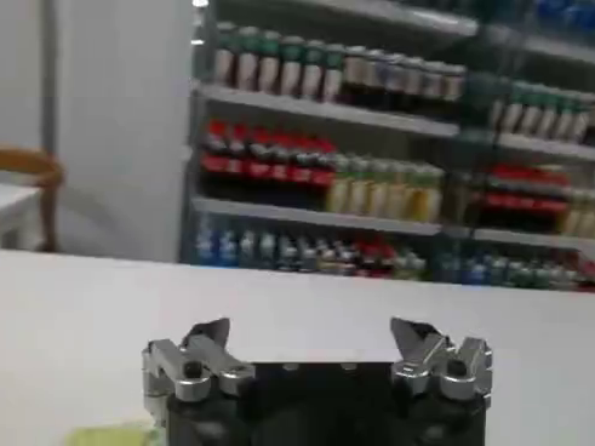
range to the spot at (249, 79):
127.2 cm.
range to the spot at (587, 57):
144.7 cm.
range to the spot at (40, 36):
159.9 cm.
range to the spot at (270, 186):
137.5 cm.
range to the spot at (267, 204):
133.6 cm.
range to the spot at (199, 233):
147.5 cm.
